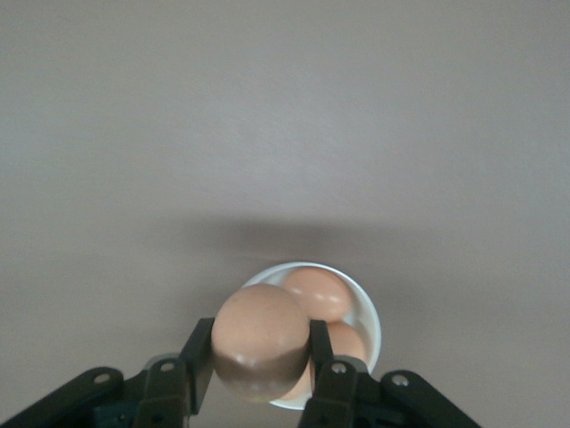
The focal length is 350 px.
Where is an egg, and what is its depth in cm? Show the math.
Position in the image: (260, 329)
Edge pixels: (260, 283), (260, 401)
Size in pixels = 401 - 283 = 118 px
Physical size ≈ 5.2 cm
Depth = focal length · physical size / size in pixels = 350 · 5.2 / 118 = 15.4 cm
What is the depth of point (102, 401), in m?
0.101
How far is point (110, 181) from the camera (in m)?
0.300
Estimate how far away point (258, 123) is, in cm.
29.4
